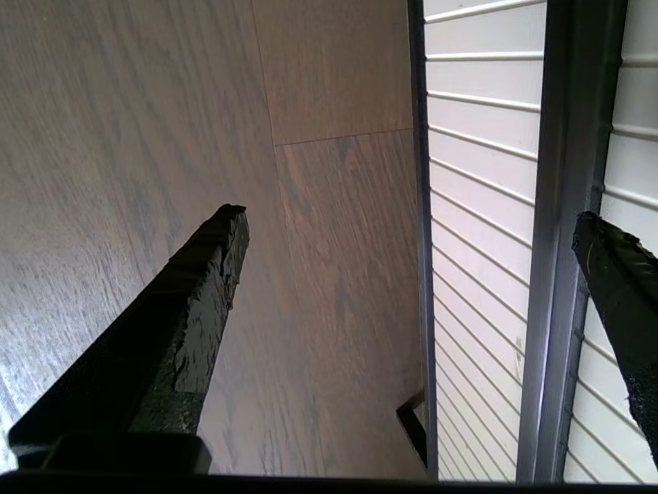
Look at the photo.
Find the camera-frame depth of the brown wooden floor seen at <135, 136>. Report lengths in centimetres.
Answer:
36.4 centimetres.
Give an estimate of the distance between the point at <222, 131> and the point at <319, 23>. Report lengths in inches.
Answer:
4.6 inches.
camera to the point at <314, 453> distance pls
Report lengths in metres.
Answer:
0.532 metres.
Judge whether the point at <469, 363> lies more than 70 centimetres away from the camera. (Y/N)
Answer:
N.
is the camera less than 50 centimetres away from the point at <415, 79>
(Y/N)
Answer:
Y.
